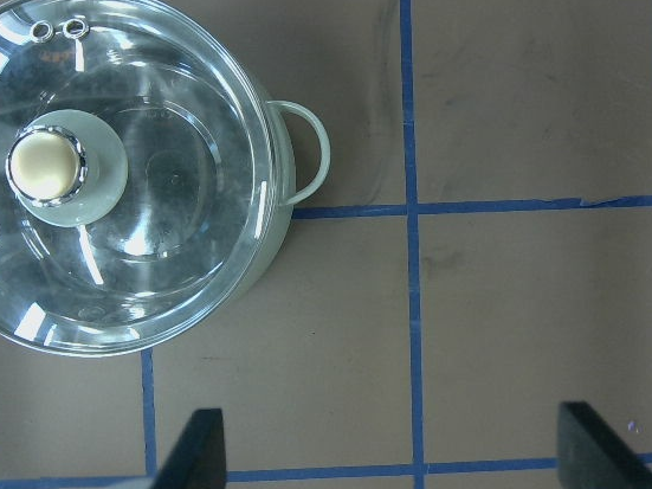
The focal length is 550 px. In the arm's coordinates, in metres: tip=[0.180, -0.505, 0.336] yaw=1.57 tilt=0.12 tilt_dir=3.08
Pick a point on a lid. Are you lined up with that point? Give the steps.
Lid: at (179, 203)
Spot straight below the gripper: (358, 287)
Offset right in the picture ≈ -0.146 m
Offset up in the picture ≈ 0.076 m
Picture right, in the arm's axes = (cos(yaw), sin(yaw)) = (cos(1.57), sin(1.57)) = (0.001, 1.000)
Picture up, in the arm's axes = (-sin(yaw), cos(yaw)) = (-1.000, 0.001)
Move = offset right * picture right + offset up * picture up = -0.146 * (0.001, 1.000) + 0.076 * (-1.000, 0.001) = (-0.076, -0.146) m
Goal = tip + move = (0.180, -0.505) + (-0.076, -0.146) = (0.104, -0.651) m
Distance to move = sqrt((-0.076)^2 + (-0.146)^2) = 0.165 m
Lined up (within 0.02 m)? 0.165 >= 0.02, so no
